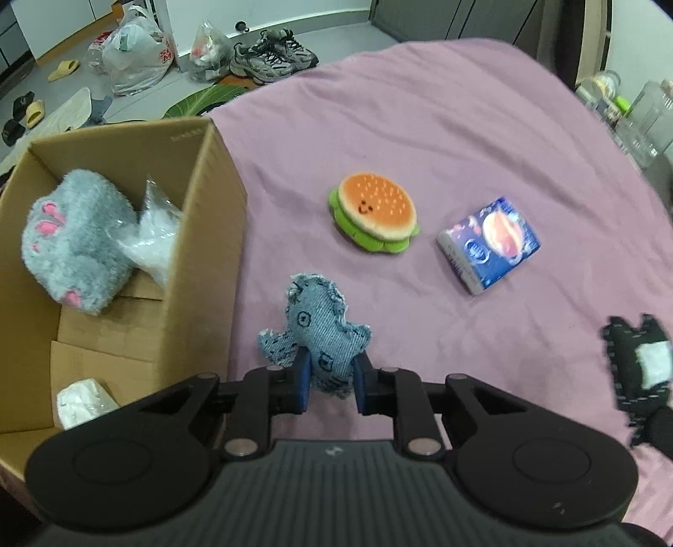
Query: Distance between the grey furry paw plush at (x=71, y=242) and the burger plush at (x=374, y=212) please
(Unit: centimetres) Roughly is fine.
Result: ~19 cm
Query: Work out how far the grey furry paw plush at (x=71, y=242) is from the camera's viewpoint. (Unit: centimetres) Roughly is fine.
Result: ~14 cm
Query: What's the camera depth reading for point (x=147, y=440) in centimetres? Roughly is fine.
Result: ~6 cm
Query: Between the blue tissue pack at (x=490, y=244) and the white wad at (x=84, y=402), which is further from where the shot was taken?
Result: the blue tissue pack
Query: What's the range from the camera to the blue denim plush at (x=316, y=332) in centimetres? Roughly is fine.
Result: ~14 cm
